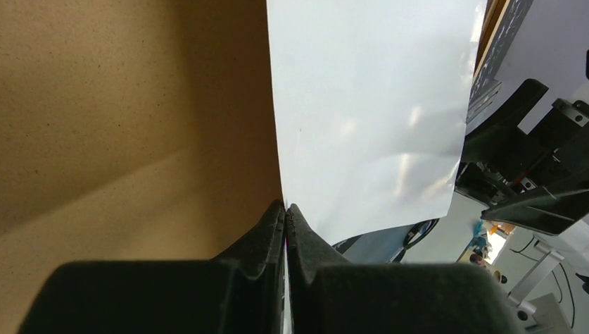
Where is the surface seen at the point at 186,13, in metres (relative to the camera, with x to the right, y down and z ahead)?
(-0.045, -0.064, 0.126)

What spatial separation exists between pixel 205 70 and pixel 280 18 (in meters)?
0.050

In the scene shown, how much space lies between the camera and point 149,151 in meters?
0.147

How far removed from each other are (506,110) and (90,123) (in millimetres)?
375

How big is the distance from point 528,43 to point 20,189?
2.758 feet

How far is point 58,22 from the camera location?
0.099m

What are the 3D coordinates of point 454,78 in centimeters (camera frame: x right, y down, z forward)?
(14.9, -8.2, 28.4)

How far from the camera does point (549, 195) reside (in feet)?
0.889

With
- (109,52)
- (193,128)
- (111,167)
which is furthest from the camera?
(193,128)

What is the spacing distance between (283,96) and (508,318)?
17.0 centimetres

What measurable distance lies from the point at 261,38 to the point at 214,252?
0.515 feet

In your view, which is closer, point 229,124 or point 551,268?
point 229,124

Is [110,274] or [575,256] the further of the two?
[575,256]

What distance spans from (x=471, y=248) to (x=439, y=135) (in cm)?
291.6

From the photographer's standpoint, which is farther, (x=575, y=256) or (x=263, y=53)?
(x=575, y=256)

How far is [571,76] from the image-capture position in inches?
24.34

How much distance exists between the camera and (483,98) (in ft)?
2.224

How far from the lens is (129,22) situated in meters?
0.113

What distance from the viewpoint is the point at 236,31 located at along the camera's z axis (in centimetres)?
14.8

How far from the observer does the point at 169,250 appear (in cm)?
19.3

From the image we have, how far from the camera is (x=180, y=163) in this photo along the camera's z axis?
0.164 metres

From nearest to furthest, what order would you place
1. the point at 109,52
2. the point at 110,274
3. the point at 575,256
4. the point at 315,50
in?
the point at 110,274 → the point at 109,52 → the point at 315,50 → the point at 575,256

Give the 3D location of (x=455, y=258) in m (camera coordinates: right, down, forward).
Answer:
(1.417, 0.807, 2.670)
